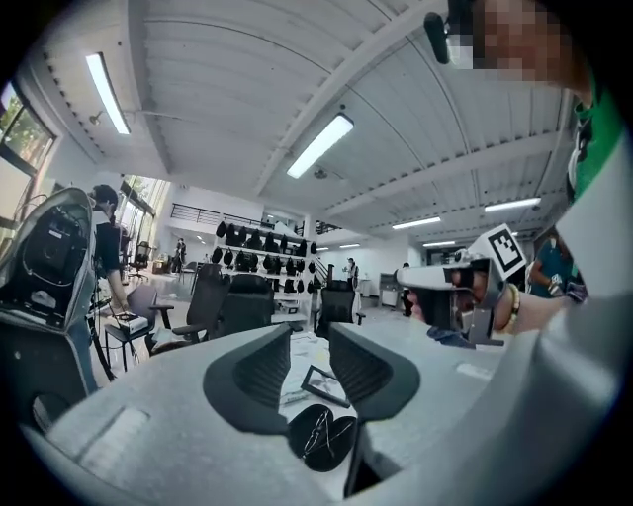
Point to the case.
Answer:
(321,435)

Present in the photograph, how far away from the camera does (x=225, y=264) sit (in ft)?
7.424

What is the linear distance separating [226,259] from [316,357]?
221.8cm

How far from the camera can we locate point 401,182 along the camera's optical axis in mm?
2335

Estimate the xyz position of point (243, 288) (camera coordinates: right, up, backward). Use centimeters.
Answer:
(-64.2, -34.8, -128.5)

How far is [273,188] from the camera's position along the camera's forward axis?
3.152m

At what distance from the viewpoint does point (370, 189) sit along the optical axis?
2876mm

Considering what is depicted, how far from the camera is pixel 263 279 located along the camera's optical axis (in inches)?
54.91

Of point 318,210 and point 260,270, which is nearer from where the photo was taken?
point 260,270

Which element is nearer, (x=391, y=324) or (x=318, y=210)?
(x=391, y=324)

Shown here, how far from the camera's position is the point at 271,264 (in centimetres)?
269.0

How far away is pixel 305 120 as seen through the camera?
1.311m

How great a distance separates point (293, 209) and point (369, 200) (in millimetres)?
1829

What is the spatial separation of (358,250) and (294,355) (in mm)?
5839

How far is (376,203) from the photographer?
337.2 centimetres

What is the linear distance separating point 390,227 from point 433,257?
9.193 feet

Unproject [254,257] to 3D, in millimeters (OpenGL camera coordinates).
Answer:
(-1030, -122, -2518)

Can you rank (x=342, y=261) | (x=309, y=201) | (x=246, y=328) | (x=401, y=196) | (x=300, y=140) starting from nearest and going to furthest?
(x=246, y=328), (x=300, y=140), (x=401, y=196), (x=309, y=201), (x=342, y=261)
